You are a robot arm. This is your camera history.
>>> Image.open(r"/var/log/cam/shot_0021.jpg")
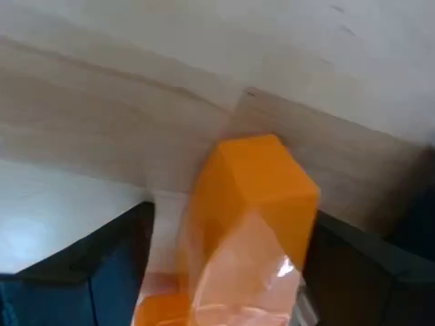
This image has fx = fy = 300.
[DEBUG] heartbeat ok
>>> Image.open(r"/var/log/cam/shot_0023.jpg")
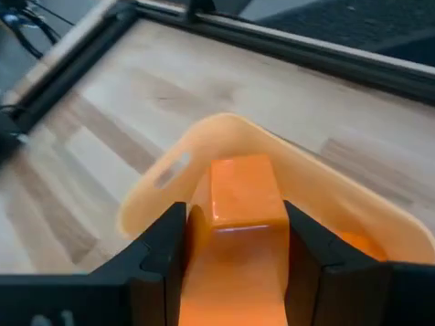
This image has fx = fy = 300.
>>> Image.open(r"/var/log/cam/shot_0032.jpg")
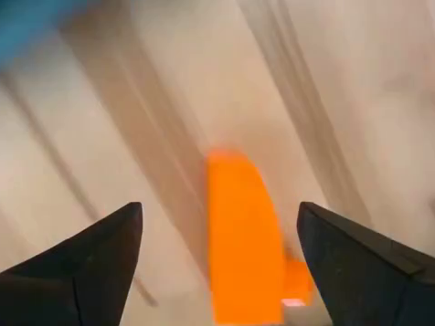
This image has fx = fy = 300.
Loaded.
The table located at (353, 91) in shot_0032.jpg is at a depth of 175 millimeters.
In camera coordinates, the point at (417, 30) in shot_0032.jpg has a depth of 170 millimeters.
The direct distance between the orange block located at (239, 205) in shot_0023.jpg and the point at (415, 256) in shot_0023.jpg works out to 159 millimeters.
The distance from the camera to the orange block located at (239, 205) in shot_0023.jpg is 80 millimeters.
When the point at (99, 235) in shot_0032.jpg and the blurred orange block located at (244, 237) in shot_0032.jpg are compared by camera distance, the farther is the blurred orange block located at (244, 237) in shot_0032.jpg.
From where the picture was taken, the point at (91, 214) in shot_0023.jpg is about 358 millimeters away.
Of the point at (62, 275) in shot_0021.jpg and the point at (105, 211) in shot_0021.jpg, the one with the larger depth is the point at (105, 211) in shot_0021.jpg.
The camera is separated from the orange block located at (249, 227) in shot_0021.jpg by 74 millimeters.
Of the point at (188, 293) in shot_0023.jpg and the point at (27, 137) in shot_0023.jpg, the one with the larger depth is the point at (27, 137) in shot_0023.jpg.
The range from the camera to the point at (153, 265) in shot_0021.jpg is 123 millimeters.
